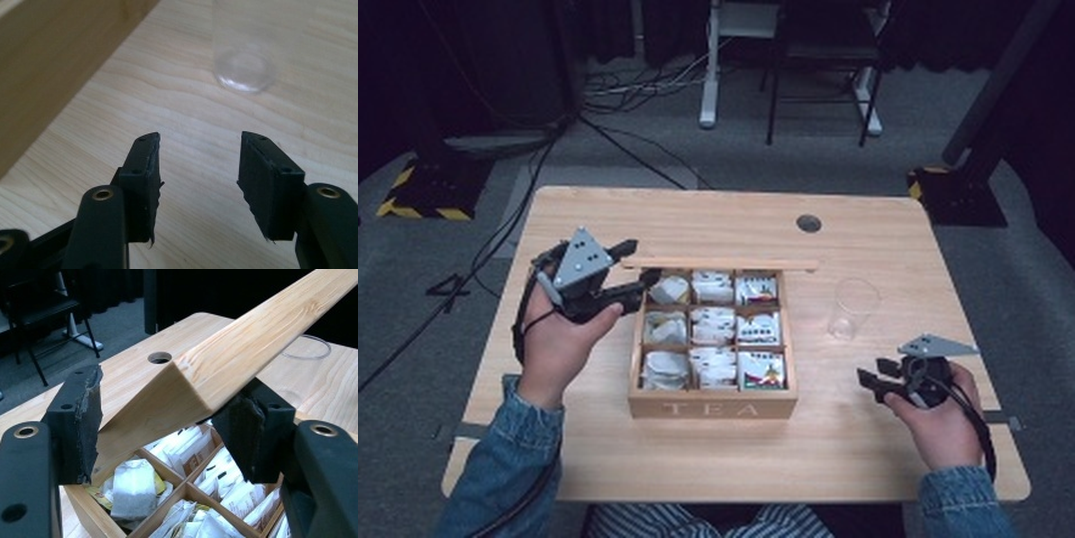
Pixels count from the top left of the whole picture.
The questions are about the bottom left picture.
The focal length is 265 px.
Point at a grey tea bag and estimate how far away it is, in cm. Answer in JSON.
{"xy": [133, 487], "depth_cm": 24.2}
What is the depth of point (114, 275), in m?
2.621
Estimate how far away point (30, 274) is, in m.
1.408
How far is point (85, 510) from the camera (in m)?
0.215
